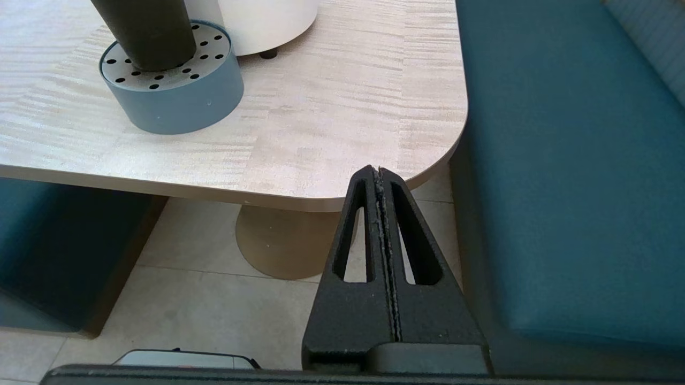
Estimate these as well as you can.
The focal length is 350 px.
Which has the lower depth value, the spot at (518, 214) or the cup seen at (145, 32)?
Closer: the cup seen at (145, 32)

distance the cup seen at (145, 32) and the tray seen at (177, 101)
Roughly 5.8 cm in a straight line.

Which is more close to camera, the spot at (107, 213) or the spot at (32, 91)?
The spot at (32, 91) is nearer.

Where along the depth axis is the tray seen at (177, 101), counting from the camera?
Its depth is about 30.0 cm.

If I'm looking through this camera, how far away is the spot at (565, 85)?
It's about 80.4 cm away.

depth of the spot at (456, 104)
The camera is 34.5 cm from the spot at (456, 104).

